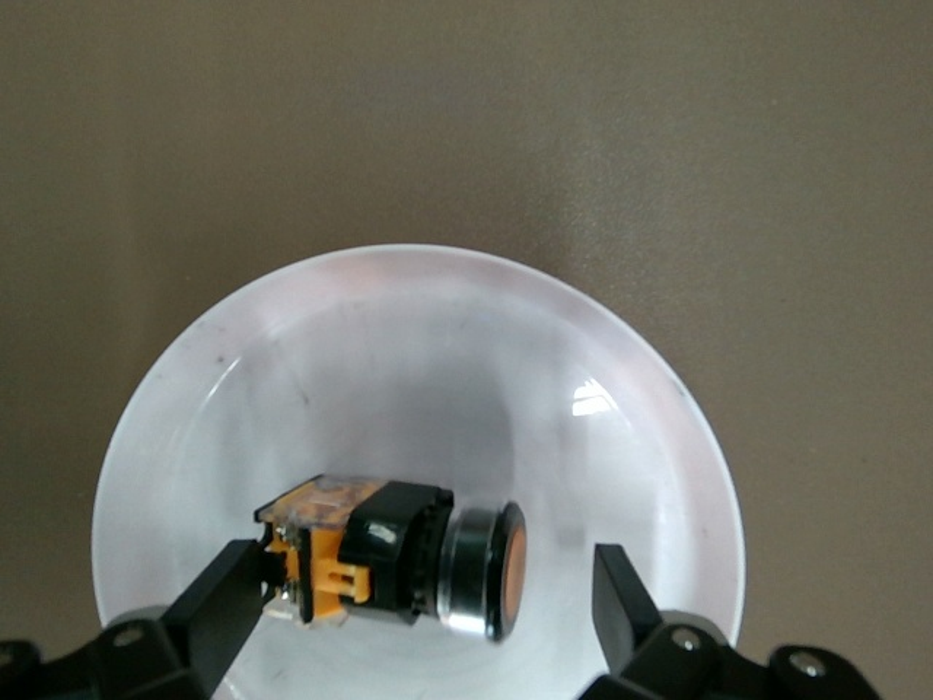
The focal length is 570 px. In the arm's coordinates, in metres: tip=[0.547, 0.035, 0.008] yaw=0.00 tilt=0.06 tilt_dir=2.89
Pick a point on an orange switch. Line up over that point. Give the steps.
Orange switch: at (394, 562)
Where the gripper would land: (432, 557)
Offset right in the picture ≈ -0.005 m
Offset up in the picture ≈ 0.013 m
Picture right, in the arm's axes = (cos(yaw), sin(yaw)) = (cos(0.00), sin(0.00)) = (1.000, 0.000)
Picture up, in the arm's axes = (-sin(yaw), cos(yaw)) = (0.000, 1.000)
Move = offset right × picture right + offset up × picture up = -0.005 × (1.000, 0.000) + 0.013 × (0.000, 1.000) = (-0.005, 0.013) m
New position = tip + move = (0.547, 0.035) + (-0.005, 0.013) = (0.542, 0.048) m
Length of the move = √((-0.005)² + 0.013²) = 0.014 m
Lined up before the move (within 0.02 m)? 0.014 < 0.02, so yes
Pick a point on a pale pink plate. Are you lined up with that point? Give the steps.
Pale pink plate: at (424, 365)
Where the gripper would land: (432, 557)
Offset right in the picture ≈ -0.002 m
Offset up in the picture ≈ 0.055 m
Picture right, in the arm's axes = (cos(yaw), sin(yaw)) = (cos(0.00), sin(0.00)) = (1.000, 0.000)
Picture up, in the arm's axes = (-sin(yaw), cos(yaw)) = (0.000, 1.000)
Move = offset right × picture right + offset up × picture up = -0.002 × (1.000, 0.000) + 0.055 × (0.000, 1.000) = (-0.002, 0.055) m
New position = tip + move = (0.547, 0.035) + (-0.002, 0.055) = (0.545, 0.090) m
Length of the move = √((-0.002)² + 0.055²) = 0.055 m
Lined up (within 0.02 m)? 0.055 ≥ 0.02, so no
